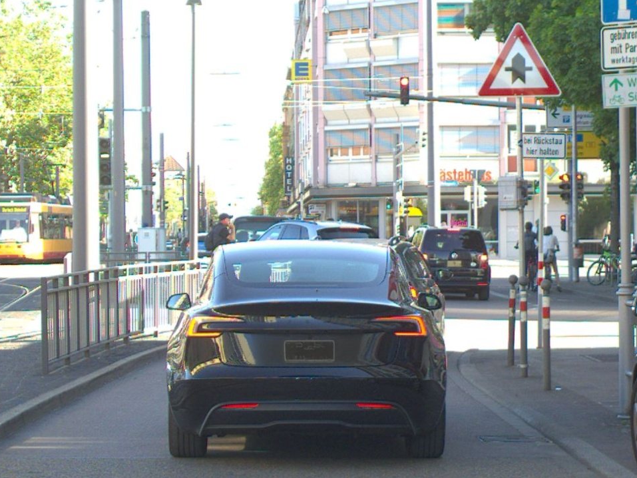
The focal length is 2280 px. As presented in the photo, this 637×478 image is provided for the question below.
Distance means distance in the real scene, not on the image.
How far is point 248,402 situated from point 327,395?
49 cm

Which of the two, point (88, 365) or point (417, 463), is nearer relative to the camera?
point (417, 463)

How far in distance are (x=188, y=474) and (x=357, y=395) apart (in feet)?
3.98

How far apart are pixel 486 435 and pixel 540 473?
269cm

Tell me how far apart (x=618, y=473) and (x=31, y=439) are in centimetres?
474

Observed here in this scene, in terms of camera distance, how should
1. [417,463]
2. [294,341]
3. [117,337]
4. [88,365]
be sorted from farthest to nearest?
1. [117,337]
2. [88,365]
3. [417,463]
4. [294,341]

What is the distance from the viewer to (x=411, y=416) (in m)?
14.2

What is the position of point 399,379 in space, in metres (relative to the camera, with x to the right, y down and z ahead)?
(0.50, 0.86, 14.13)

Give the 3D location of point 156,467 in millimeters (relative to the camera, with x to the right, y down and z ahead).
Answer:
(-1054, 1471, 14787)

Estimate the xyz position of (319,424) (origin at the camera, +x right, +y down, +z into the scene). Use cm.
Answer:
(1, 114, 1411)

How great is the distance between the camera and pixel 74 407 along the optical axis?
1941cm

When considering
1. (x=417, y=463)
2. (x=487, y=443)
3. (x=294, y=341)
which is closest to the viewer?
(x=294, y=341)

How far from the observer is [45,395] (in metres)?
19.7

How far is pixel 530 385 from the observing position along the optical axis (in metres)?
22.1

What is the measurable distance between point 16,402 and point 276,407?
5.22 m

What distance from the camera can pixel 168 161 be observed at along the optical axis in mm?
52606

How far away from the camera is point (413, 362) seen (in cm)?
1418

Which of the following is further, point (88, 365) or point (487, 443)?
point (88, 365)

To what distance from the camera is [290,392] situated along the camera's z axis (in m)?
14.2

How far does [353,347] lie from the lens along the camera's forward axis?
14.2 metres

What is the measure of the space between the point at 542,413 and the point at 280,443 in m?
4.86

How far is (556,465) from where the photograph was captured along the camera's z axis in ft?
49.1

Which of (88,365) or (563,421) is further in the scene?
(88,365)
